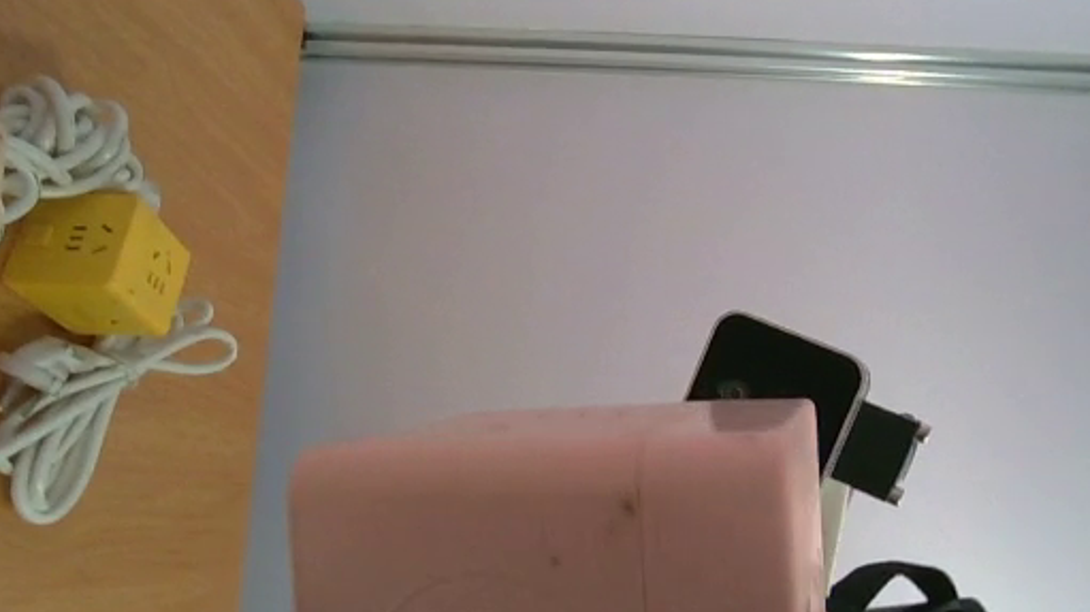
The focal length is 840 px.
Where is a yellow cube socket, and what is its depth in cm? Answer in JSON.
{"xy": [101, 263], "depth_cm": 43.2}
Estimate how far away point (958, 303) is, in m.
0.827
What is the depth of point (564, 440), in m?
0.089
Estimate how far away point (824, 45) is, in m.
0.837
